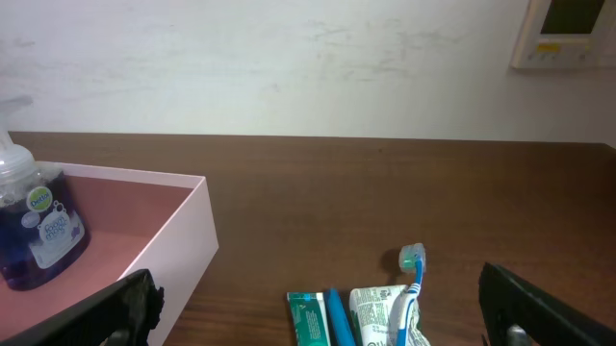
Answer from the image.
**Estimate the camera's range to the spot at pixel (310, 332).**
24.7 cm

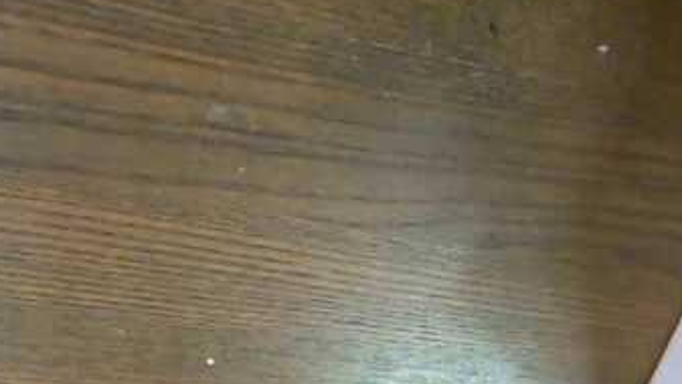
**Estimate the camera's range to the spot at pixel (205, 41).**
14.8 cm

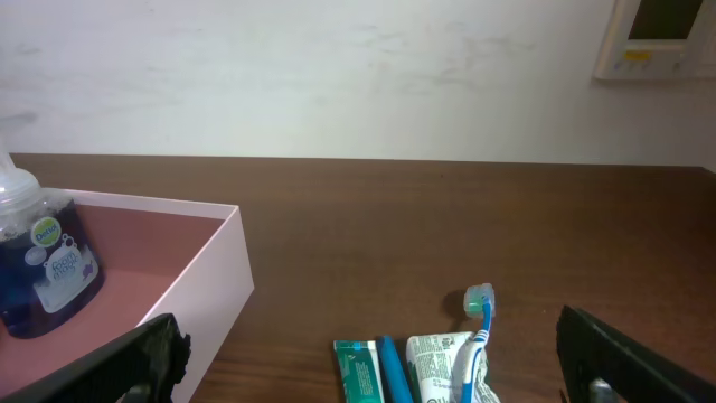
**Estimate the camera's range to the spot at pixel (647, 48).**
51.0 cm

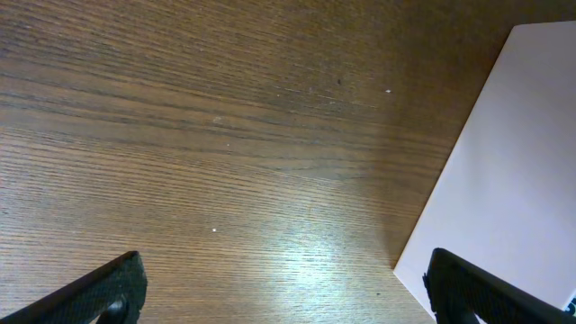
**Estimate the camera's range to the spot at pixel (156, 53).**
13.3 cm

